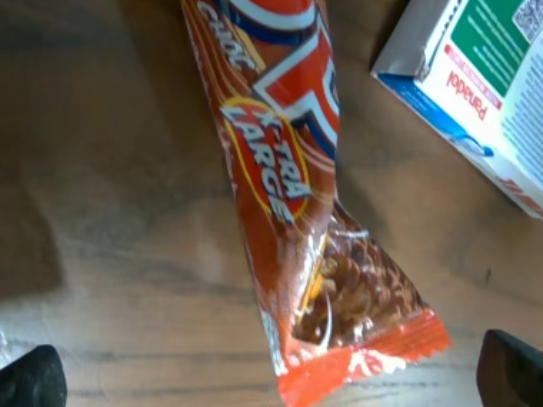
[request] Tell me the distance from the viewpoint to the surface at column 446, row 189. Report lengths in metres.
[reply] 0.180
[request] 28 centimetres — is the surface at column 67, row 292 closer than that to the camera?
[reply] yes
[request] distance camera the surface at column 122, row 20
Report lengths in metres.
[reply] 0.106
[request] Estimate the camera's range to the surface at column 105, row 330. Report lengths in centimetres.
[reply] 12.2
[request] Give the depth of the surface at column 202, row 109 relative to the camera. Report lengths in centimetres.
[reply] 12.1
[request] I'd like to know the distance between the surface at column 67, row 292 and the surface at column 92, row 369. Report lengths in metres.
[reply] 0.024
